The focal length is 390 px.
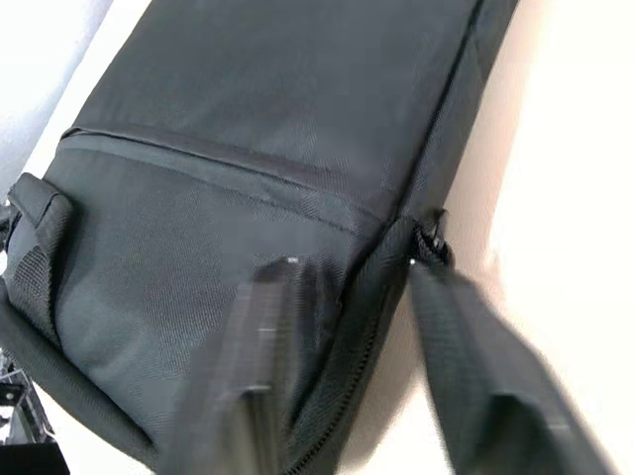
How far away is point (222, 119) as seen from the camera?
14.8 centimetres

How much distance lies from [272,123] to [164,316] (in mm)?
73

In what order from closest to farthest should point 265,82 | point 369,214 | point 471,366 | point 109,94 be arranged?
point 471,366, point 369,214, point 265,82, point 109,94

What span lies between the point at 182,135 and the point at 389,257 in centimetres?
10.1

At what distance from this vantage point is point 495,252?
0.456 ft

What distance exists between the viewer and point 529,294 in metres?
0.128

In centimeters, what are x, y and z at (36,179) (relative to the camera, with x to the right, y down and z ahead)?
(-15.8, -3.2, 21.6)

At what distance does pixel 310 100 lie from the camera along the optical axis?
13.1cm

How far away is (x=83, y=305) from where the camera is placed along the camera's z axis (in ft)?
0.490

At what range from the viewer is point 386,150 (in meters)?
0.112

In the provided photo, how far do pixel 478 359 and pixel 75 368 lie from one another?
0.151 metres

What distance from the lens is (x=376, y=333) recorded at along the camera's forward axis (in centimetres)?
10.4

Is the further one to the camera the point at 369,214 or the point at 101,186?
the point at 101,186

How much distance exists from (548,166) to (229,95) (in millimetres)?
123

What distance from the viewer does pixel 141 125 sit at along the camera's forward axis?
0.177m

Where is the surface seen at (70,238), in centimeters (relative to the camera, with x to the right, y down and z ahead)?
(-10.7, 0.1, 16.8)

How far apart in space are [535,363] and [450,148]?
0.074 meters

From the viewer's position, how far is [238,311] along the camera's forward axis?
71 mm

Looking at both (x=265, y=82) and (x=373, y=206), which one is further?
(x=265, y=82)

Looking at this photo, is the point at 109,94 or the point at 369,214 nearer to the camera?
the point at 369,214

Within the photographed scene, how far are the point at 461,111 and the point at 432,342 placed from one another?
3.03 inches

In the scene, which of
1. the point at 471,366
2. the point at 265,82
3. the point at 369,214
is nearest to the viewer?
the point at 471,366

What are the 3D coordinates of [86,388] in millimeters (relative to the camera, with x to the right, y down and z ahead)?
(-86, 57, 143)
